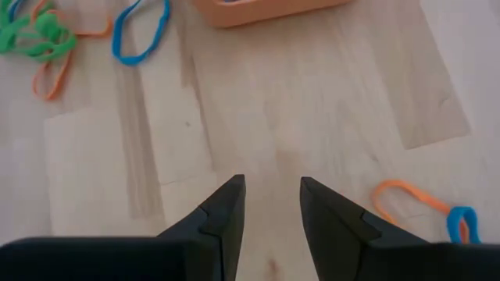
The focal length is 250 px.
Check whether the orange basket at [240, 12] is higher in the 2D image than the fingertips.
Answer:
yes
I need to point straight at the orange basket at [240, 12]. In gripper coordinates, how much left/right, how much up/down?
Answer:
1.8 cm to the left, 8.0 cm up
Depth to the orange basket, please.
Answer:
18.3 cm
